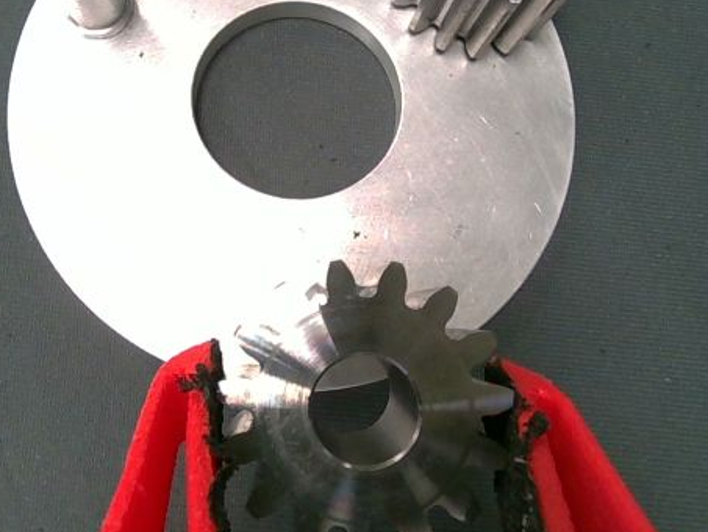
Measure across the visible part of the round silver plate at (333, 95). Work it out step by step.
Actual span ≈ 12.8 cm
Endpoints: (9, 127), (566, 73)
Span in pixels = sqrt((566 - 9)^2 + (127 - 73)^2) = 560 px
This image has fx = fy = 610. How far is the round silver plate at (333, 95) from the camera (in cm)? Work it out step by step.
Distance from the camera = focal length * actual span / span in pixels = 610 * 12.8 / 560 = 13.9 cm
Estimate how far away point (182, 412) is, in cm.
8.3
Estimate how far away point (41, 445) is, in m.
0.131
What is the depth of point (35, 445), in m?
0.130
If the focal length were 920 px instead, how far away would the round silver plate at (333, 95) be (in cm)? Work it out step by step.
Distance from the camera = focal length * actual span / span in pixels = 920 * 12.8 / 560 = 21.0 cm
